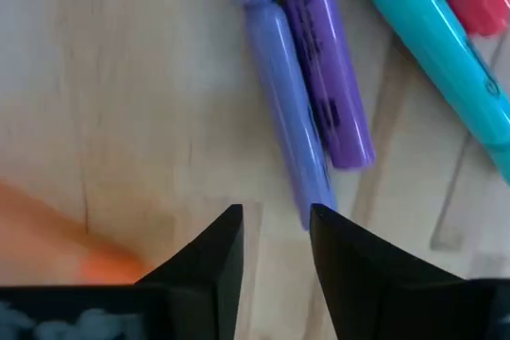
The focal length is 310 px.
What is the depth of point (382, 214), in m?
0.149
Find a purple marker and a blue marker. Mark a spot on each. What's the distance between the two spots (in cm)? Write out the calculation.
Purple marker: pixel (318, 33), depth ≈ 11.3 cm
Blue marker: pixel (421, 19), depth ≈ 10.8 cm
Gap across the image ≈ 3.6 cm
Depth gap = 11.3 − 10.8 = 0.5 cm
Total distance = √(gap across the image² + depth gap²) = √(3.6² + 0.5²) = 3.6 cm
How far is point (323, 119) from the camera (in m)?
0.123
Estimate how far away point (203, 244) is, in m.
0.075
